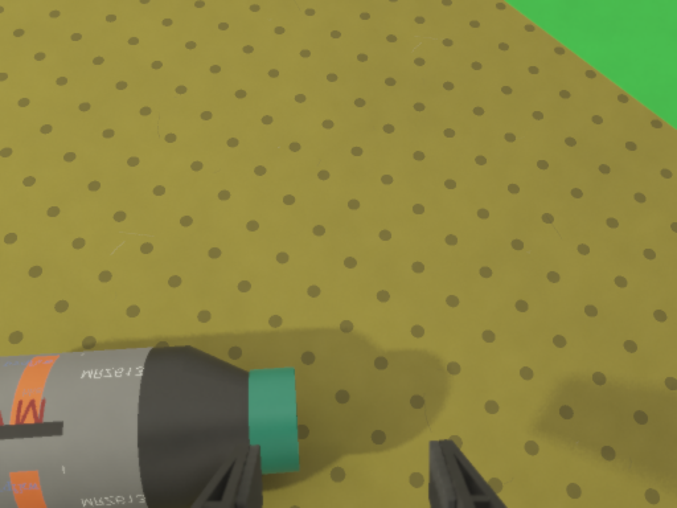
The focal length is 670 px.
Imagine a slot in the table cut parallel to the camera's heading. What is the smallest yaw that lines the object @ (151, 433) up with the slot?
about 81°
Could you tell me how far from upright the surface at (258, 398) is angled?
about 80°
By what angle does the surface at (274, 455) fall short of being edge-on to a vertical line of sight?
about 36°
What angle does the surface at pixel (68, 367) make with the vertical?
about 53°
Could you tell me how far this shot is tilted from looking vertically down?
about 27°
